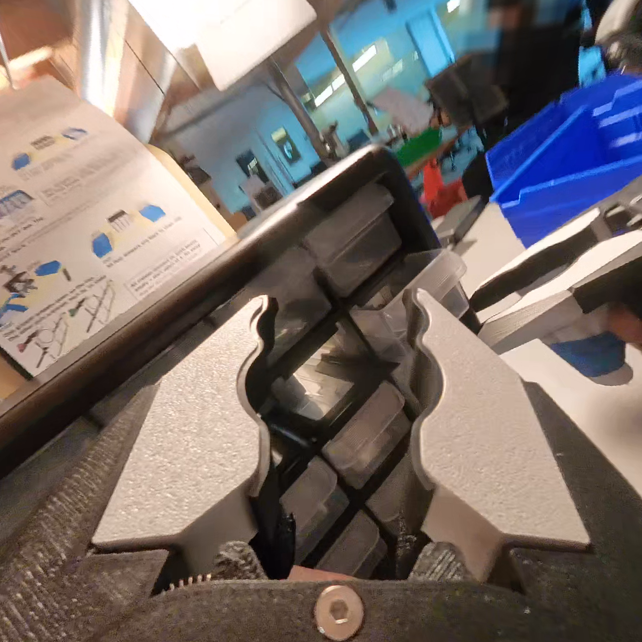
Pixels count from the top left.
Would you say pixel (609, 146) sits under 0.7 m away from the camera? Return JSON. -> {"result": true}
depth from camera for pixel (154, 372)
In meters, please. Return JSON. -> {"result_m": 0.162}
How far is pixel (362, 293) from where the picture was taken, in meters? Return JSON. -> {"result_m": 0.221}
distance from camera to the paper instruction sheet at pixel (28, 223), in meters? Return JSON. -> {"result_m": 0.503}
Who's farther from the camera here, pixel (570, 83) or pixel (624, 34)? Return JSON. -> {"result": "pixel (570, 83)"}
